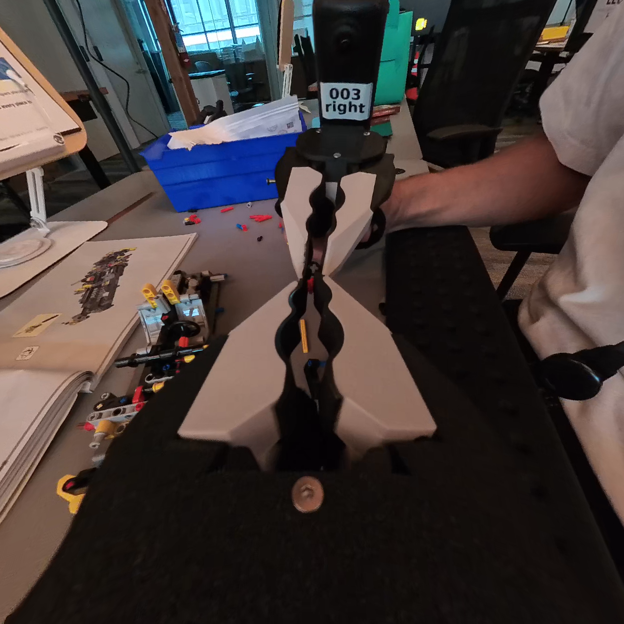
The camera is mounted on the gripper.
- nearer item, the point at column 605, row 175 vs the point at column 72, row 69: the point at column 605, row 175
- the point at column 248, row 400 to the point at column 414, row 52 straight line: 641.5 centimeters
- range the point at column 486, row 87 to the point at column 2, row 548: 141.7 centimeters
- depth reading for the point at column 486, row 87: 90.2 centimeters
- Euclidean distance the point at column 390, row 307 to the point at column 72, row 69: 538.0 centimeters
